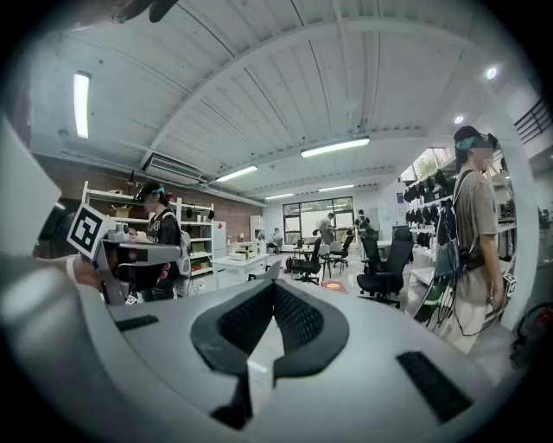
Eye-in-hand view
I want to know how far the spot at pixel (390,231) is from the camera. Around 412.4 cm.
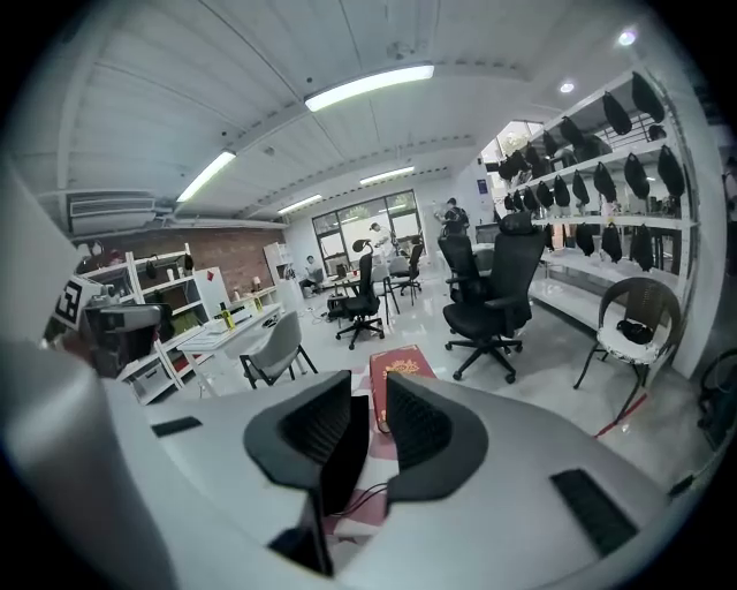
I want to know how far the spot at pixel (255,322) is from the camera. Around 118.5 cm.
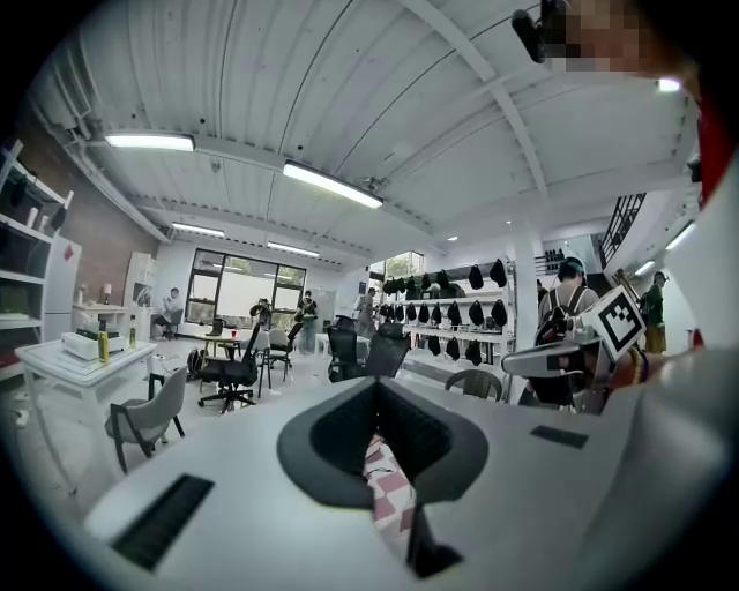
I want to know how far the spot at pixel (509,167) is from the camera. Around 143.2 cm.
